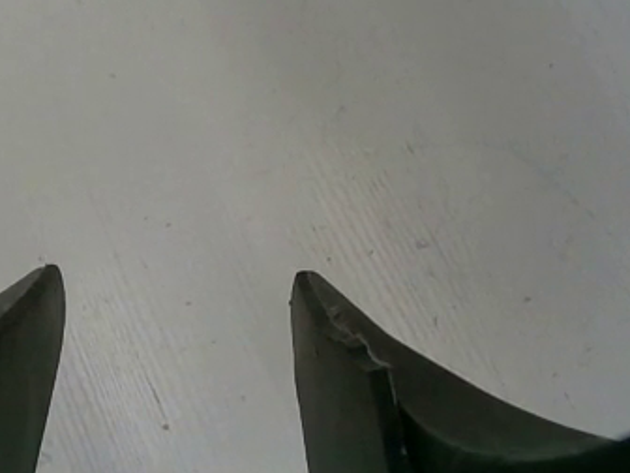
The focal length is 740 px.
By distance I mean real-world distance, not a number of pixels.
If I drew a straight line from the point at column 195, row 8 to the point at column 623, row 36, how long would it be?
In the real scene, the point at column 195, row 8 and the point at column 623, row 36 are separated by 18.0 centimeters, point to point.

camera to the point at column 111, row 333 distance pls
The range from the camera to the point at column 111, row 333 is 30.8 centimeters.

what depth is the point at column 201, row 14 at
The point at column 201, row 14 appears at a camera distance of 31.7 centimeters.

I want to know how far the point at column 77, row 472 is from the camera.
The point at column 77, row 472 has a depth from the camera of 30.5 centimeters.

